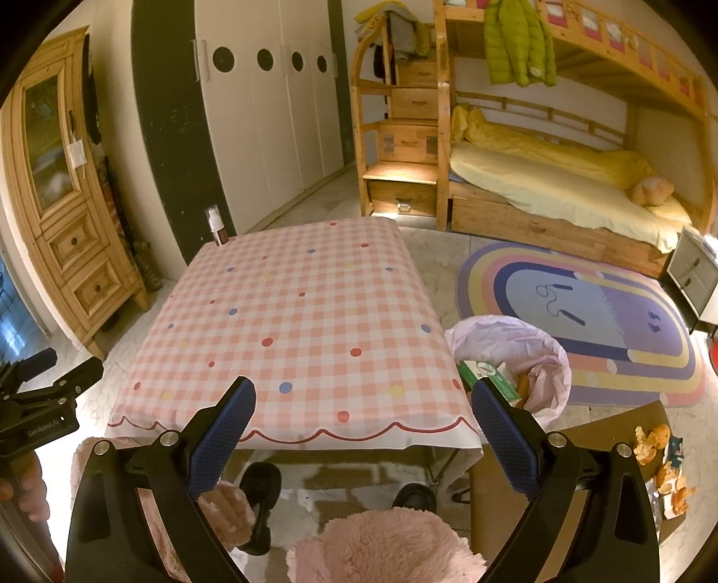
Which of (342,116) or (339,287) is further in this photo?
(342,116)

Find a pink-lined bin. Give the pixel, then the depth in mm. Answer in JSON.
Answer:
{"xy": [515, 358], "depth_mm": 556}

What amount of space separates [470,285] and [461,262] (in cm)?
16.8

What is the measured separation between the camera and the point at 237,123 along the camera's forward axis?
1158mm

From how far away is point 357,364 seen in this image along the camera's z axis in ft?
0.992

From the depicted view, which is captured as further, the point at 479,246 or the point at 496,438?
the point at 479,246

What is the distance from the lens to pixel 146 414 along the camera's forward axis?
0.823 feet

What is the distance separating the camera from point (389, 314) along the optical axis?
35.9 cm

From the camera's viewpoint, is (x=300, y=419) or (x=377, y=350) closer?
(x=300, y=419)

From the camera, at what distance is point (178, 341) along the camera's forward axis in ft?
1.141

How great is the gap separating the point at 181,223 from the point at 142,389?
1.071 m

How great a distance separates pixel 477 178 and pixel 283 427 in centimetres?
131.7

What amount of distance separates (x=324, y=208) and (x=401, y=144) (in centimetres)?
67.9

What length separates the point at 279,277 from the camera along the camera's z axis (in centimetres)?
44.6

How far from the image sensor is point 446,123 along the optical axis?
105.1 cm

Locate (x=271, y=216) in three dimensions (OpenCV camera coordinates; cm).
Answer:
(-60.2, -58.9, 168.9)

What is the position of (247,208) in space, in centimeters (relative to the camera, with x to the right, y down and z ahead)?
(-67.7, -57.0, 145.7)

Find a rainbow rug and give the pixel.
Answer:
[605, 314]

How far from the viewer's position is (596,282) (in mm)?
1008

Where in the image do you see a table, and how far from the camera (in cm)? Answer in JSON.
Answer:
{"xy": [313, 314], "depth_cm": 37.0}
